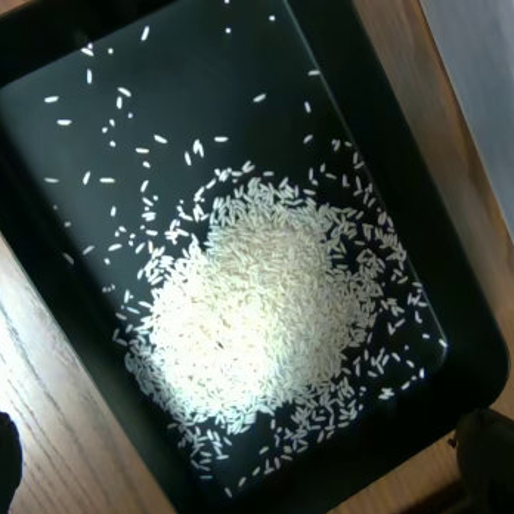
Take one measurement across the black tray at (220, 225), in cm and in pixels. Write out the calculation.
Actual size ≈ 19.3 cm
Endpoints: (61, 324), (400, 114)
Size in the image = √((400 − 61)² + (324 − 114)²) = 399 px
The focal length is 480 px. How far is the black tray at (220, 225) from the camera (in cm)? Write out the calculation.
Distance from the camera = focal length × actual size ÷ size in the image = 480 × 19.3 ÷ 399 = 23.2 cm
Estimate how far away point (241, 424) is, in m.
0.265
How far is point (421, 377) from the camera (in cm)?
28.3
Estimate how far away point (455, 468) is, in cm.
29.7
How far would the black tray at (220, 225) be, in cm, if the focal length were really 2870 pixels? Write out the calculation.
Distance from the camera = focal length × actual size ÷ size in the image = 2870 × 19.3 ÷ 399 = 138.8 cm
